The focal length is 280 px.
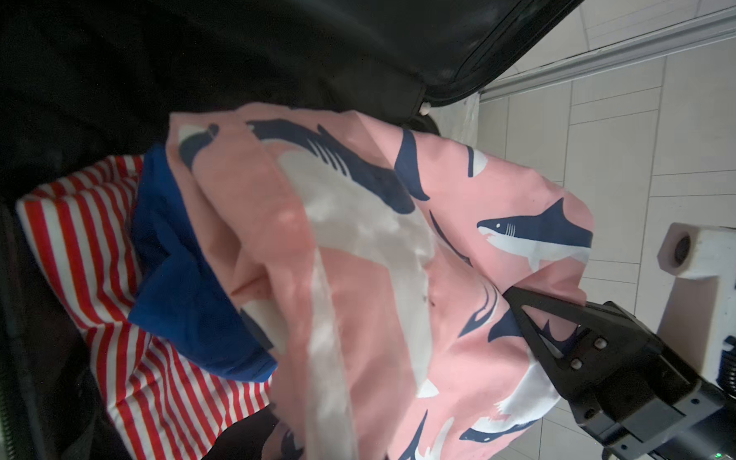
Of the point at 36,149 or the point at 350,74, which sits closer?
the point at 36,149

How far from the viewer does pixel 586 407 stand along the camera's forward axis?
0.208 meters

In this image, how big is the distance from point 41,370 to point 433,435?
0.158 metres

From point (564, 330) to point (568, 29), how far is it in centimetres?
52.6

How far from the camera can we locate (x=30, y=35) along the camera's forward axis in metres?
0.114

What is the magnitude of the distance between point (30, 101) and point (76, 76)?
23mm

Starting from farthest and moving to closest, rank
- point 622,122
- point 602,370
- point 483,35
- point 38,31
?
point 622,122
point 483,35
point 602,370
point 38,31

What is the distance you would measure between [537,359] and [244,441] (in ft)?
0.850

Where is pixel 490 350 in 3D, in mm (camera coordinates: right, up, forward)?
(91, -86, 213)

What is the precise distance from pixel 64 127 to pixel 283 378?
167 millimetres

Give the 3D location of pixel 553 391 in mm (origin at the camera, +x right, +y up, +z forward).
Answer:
(163, -135, 253)

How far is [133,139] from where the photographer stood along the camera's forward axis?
0.168 metres

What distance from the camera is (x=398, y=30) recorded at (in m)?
0.254

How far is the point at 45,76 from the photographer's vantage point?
0.120 meters

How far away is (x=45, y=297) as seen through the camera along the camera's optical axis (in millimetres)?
115

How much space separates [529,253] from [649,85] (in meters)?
0.588

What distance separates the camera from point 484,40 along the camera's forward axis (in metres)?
0.291

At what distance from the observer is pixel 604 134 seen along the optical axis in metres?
0.630

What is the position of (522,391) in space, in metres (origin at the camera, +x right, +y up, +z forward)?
(0.130, -0.129, 0.241)

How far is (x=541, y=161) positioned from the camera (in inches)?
27.44

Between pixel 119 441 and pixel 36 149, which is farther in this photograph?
pixel 119 441

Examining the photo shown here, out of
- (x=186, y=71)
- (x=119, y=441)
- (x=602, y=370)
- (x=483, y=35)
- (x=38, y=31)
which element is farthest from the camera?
(x=483, y=35)

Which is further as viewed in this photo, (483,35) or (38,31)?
(483,35)
